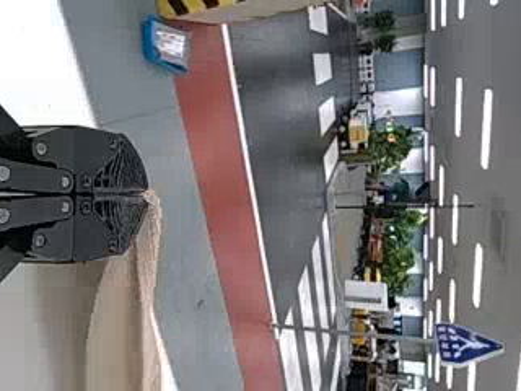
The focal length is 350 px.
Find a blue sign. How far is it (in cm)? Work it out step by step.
Position in the image: (464, 347)
Endpoints: (438, 346), (502, 346)
Apparent span = 502 - 438 = 64 px
Physical span ≈ 50.4 cm
Depth = focal length × physical span / apparent span = 350 × 50.4 / 64 = 275.6 cm
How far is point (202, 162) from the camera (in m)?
2.38
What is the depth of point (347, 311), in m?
8.04
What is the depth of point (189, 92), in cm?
225.0
